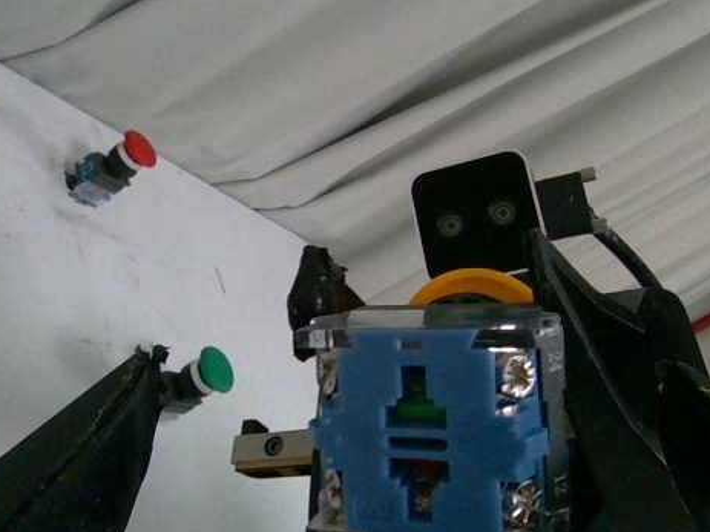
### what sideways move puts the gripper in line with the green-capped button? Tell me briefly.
4.4 inches left, roughly.

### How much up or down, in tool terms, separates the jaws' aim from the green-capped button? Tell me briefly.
10.0 inches down in the tool frame.

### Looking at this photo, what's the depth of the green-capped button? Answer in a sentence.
It's 18.2 inches away.

